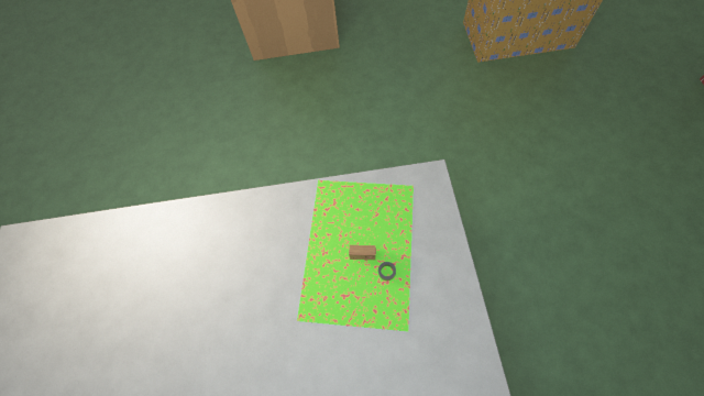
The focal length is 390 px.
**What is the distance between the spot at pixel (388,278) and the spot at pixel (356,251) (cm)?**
approximately 11.0 cm

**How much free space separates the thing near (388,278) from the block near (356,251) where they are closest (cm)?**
approximately 2.1 cm

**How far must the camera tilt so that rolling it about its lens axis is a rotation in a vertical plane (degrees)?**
approximately 64°

